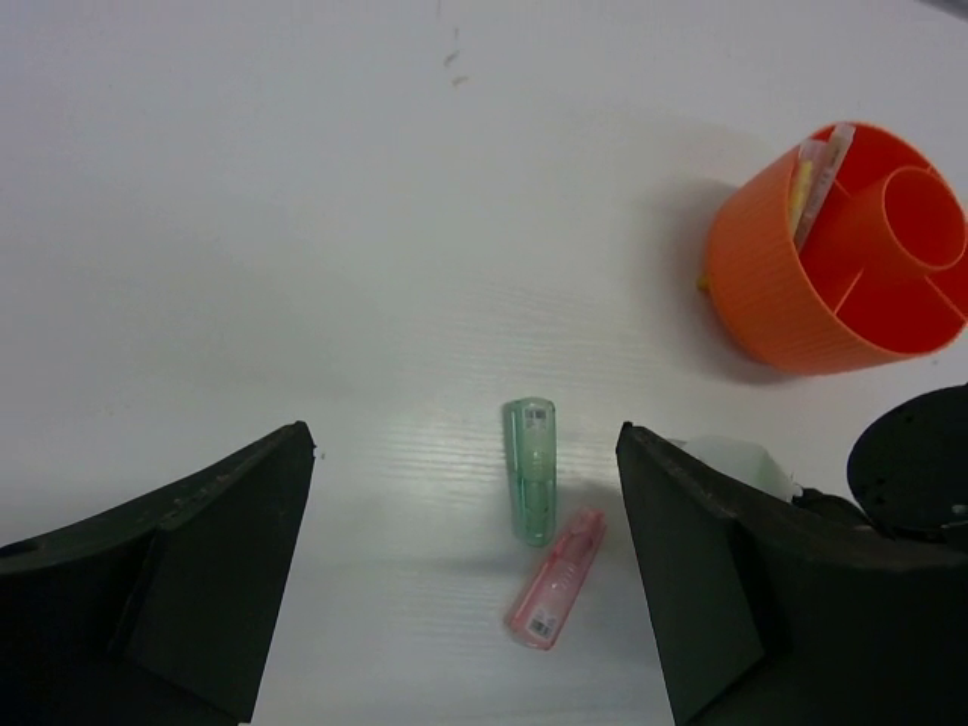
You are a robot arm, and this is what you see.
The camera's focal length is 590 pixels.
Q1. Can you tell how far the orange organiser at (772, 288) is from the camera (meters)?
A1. About 0.347 m.

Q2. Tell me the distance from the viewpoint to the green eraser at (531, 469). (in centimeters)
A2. About 33.8 cm.

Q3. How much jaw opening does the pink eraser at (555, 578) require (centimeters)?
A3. About 2.7 cm.

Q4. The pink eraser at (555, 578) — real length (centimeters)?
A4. About 8.2 cm.

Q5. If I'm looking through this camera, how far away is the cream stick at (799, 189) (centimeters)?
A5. About 34.3 cm.

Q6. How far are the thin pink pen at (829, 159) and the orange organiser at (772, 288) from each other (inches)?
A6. About 3.1 in.

